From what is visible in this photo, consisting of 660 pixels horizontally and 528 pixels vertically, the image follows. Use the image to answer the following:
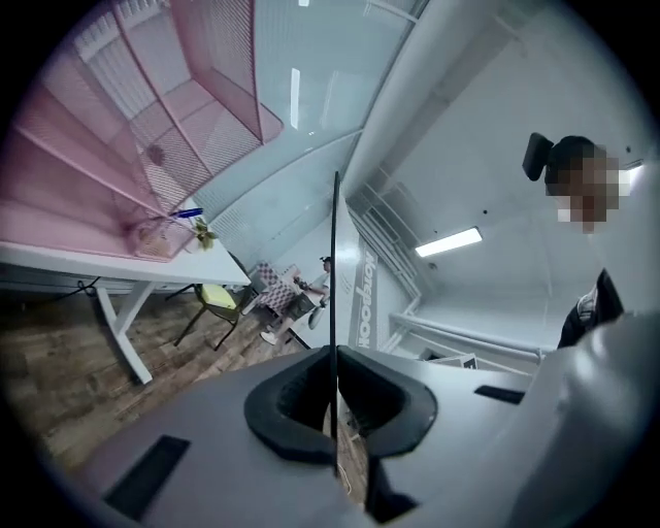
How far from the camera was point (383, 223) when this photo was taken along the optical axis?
3070 millimetres

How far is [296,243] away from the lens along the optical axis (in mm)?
3183

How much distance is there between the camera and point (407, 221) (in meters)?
2.97

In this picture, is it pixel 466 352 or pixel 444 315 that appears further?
pixel 444 315

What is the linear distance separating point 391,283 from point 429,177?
7.717 ft

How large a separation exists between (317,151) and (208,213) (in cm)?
98.8

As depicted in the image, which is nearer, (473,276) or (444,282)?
(473,276)

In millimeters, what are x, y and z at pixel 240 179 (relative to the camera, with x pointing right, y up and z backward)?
(-580, 563, -835)

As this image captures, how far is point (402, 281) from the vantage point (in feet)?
11.33

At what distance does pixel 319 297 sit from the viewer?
2.26 metres

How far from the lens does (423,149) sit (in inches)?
68.66

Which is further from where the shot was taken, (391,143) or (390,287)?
(390,287)

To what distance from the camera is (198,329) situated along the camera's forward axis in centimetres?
103.5

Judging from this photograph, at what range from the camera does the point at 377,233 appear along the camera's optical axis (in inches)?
126.01

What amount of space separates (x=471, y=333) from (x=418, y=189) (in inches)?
96.81

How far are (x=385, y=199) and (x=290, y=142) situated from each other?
8.578 feet

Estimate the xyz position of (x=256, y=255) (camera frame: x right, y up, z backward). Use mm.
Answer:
(-1049, 178, -2036)

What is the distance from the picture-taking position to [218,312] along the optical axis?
2.929ft

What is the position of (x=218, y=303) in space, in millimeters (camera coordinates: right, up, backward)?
(-795, -249, -936)

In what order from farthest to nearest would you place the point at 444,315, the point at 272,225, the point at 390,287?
the point at 390,287
the point at 444,315
the point at 272,225

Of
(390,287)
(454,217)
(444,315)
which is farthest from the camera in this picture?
(390,287)

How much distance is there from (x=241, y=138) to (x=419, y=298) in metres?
4.07

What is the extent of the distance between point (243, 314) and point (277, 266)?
4.099ft
